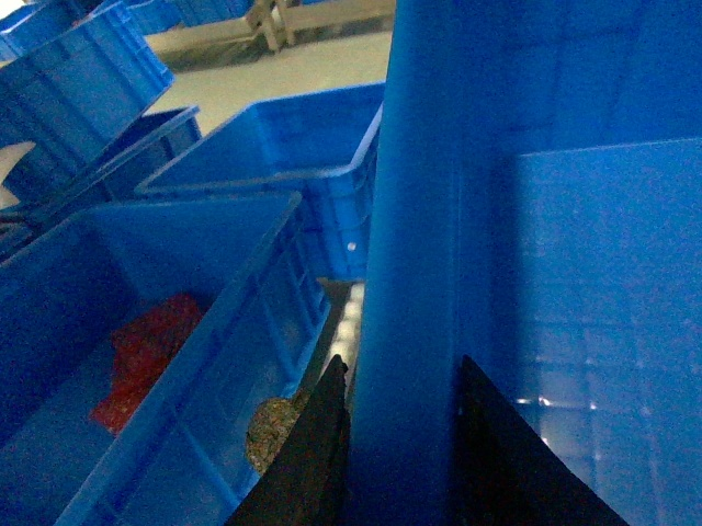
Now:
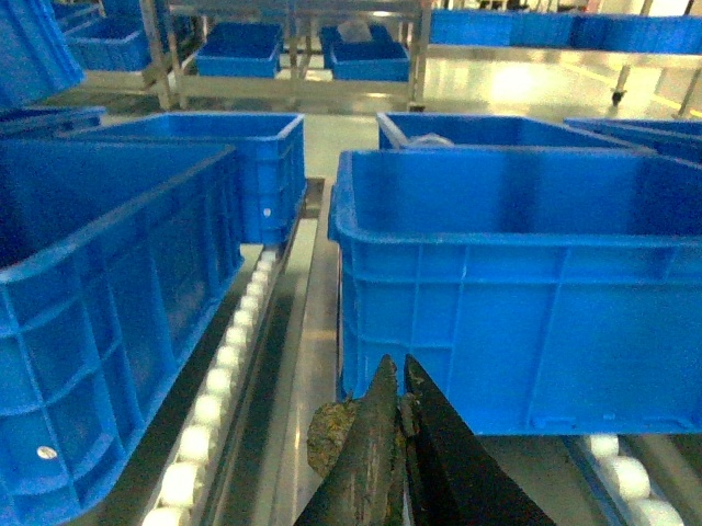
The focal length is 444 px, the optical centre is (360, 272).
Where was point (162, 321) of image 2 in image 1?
[217, 478]
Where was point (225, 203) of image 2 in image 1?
[294, 271]
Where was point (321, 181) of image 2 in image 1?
hidden
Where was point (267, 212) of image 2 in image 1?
[351, 246]
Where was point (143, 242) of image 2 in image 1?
[171, 431]
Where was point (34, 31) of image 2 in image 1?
[117, 48]
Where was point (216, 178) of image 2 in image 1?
[276, 256]
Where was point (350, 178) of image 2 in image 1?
hidden
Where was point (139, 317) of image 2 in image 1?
[182, 504]
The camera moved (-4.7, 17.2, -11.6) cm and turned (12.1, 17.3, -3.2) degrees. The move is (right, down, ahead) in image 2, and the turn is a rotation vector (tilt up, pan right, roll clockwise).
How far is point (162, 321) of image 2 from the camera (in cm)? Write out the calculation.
In image 1: (217, 478)
Lens distortion: small
Without the rotation = (217, 478) rotated by (-12.1, -17.3, 3.2) degrees = (-11, 646)
Disparity in y = 646 - 321 = 325 px
Pixels from centre = 646 - 272 = 374 px
Depth = (focal length * move down - pixels from centre * move ahead) / disparity = (444 * 17.2 - 374 * (-11.6)) / 325 = (7636.8 - (-4338.4)) / 325 = 11975.2 / 325 = 36.8 cm
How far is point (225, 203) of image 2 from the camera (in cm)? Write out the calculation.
In image 1: (294, 271)
Lens distortion: small
Without the rotation = (294, 271) rotated by (-12.1, -17.3, 3.2) degrees = (139, 363)
Disparity in y = 363 - 203 = 160 px
Pixels from centre = 363 - 272 = 91 px
Depth = (focal length * move down - pixels from centre * move ahead) / disparity = (444 * 17.2 - 91 * (-11.6)) / 160 = (7636.8 - (-1055.6)) / 160 = 8692.4 / 160 = 54.3 cm
